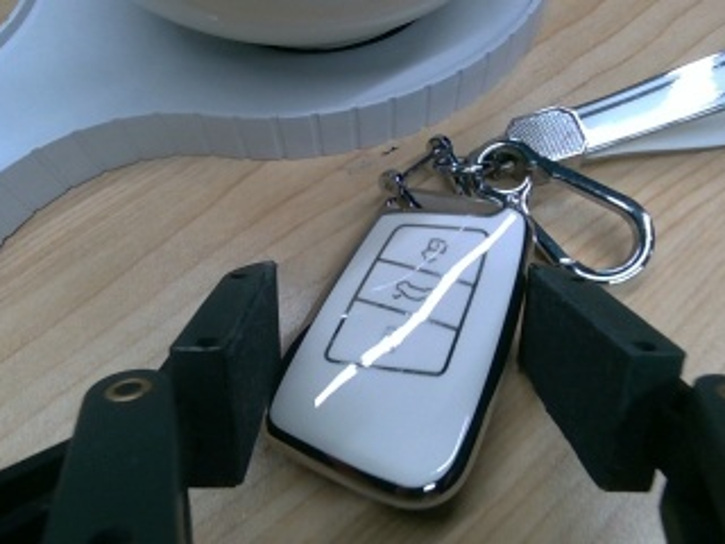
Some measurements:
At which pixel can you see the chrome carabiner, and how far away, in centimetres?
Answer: (599, 227), 12.3 centimeters
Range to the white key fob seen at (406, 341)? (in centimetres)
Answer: 9.5 centimeters
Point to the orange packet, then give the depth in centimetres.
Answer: The camera can't see the orange packet from here.
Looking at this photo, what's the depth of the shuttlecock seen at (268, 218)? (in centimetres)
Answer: This image doesn't seem to have a shuttlecock in it.
